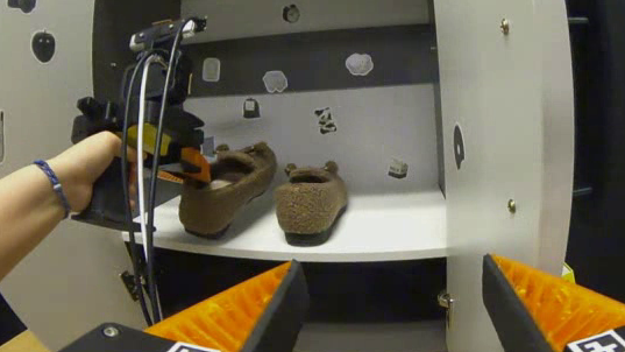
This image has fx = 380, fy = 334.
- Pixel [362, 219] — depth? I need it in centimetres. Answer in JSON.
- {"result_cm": 56.7}
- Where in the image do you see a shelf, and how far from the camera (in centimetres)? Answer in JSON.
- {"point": [384, 231], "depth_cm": 51.2}
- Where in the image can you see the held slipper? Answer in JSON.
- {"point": [227, 190]}
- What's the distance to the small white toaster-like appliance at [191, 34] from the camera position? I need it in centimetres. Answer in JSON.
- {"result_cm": null}
